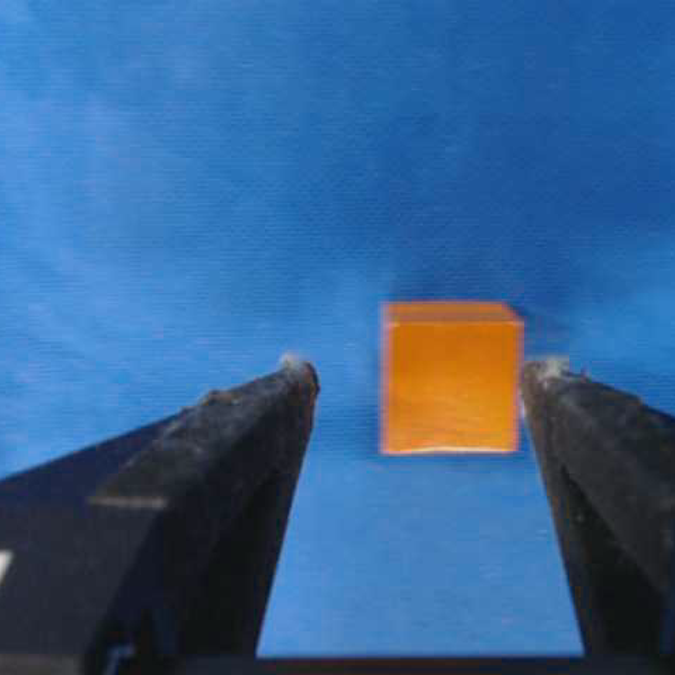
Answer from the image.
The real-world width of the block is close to 0.026 m.
